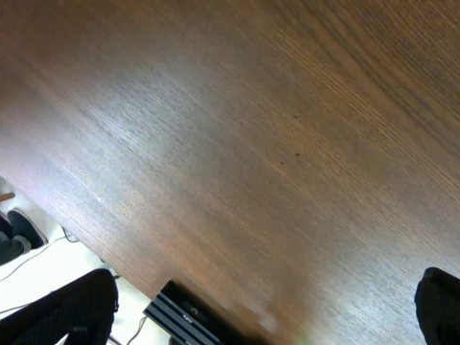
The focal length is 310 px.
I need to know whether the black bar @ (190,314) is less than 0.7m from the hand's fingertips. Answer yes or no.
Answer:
Yes.
